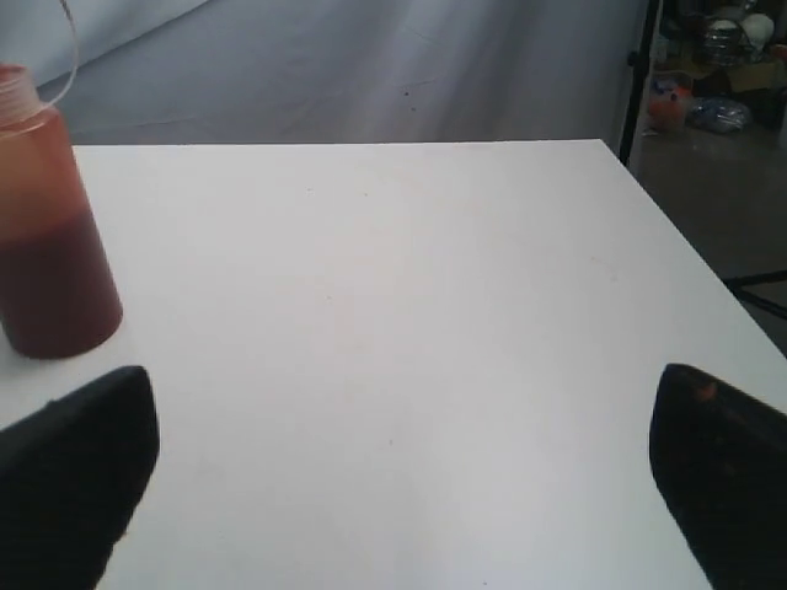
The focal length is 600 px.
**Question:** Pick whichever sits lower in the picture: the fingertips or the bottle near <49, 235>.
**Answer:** In the picture, the fingertips appear lower than the bottle near <49, 235>.

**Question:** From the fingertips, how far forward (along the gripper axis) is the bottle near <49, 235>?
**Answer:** Something like 23.8 centimeters.

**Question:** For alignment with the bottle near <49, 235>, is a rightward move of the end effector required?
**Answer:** No

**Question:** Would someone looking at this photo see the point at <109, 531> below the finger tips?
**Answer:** Yes.

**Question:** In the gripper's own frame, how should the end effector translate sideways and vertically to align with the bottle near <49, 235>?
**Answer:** It's 19.6 centimeters left and 3.1 centimeters down in the gripper's frame.

